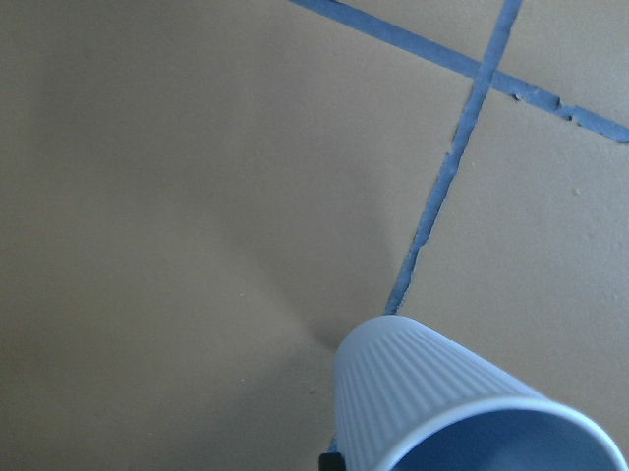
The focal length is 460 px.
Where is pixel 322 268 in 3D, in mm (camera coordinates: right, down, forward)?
(4, 17, 251)

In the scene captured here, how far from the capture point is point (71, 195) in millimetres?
230

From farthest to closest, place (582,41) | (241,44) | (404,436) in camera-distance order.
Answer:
(582,41)
(241,44)
(404,436)

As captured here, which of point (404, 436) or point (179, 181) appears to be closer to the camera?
point (404, 436)

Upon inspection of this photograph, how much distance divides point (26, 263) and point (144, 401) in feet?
0.313

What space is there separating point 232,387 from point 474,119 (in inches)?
7.82

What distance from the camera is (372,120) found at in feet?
0.799

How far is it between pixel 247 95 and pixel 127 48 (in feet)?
0.202

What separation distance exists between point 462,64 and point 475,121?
3.1cm

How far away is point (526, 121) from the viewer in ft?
0.831

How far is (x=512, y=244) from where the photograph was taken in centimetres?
26.3

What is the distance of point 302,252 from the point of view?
24.8 centimetres

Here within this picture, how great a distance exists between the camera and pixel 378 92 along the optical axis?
24.2 centimetres

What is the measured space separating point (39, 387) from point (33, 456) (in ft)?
0.131

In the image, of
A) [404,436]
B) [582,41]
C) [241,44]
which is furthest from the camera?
[582,41]

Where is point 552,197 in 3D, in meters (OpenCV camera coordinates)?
(0.136, -0.023, 0.262)

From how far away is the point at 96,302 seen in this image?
0.784 ft

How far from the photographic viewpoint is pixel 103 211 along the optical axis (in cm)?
23.3

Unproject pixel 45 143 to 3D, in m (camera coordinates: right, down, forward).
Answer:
(-0.133, -0.047, 0.225)

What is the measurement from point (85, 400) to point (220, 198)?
0.430 ft

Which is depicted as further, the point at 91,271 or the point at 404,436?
the point at 91,271

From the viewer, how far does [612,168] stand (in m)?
0.264

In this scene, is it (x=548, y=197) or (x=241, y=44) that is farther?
(x=548, y=197)
